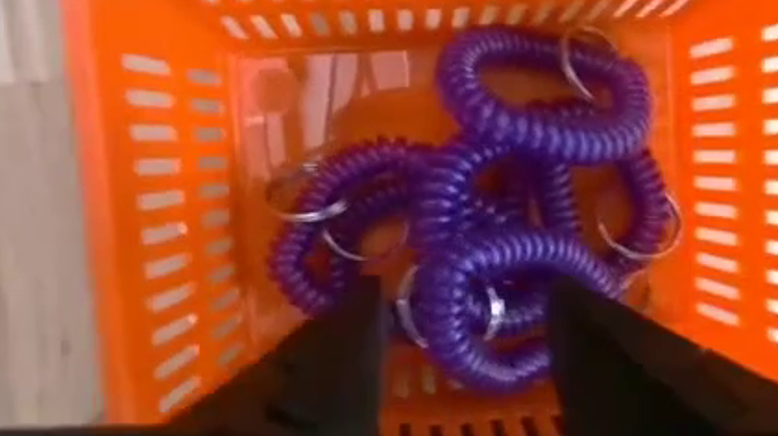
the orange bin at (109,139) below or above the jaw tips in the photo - Above.
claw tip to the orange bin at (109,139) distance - 7.2 cm.
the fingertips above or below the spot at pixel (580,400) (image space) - Above.
